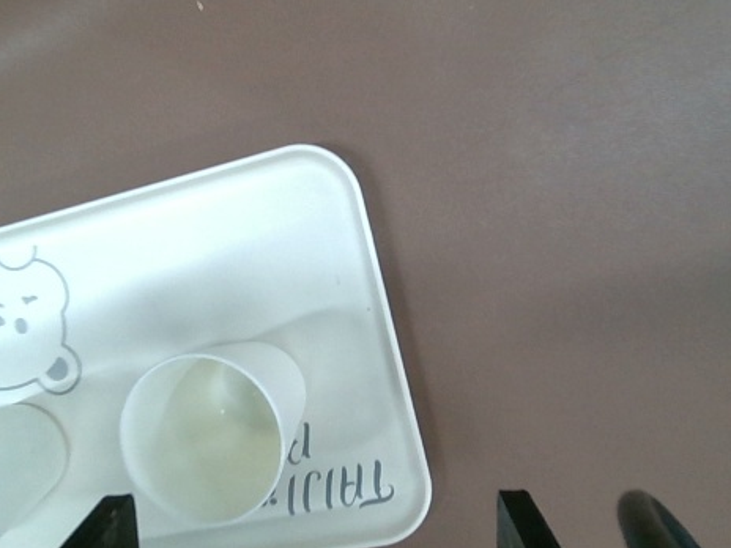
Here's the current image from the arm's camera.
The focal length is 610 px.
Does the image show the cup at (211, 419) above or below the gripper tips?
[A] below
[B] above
B
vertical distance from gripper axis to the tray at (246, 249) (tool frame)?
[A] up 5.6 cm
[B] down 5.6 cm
A
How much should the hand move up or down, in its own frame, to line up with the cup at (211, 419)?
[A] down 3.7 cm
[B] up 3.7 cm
A
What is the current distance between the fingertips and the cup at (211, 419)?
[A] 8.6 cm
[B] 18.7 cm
B
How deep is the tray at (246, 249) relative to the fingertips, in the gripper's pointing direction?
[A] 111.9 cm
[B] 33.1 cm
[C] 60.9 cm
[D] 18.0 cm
D
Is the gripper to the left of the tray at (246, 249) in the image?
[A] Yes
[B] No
B
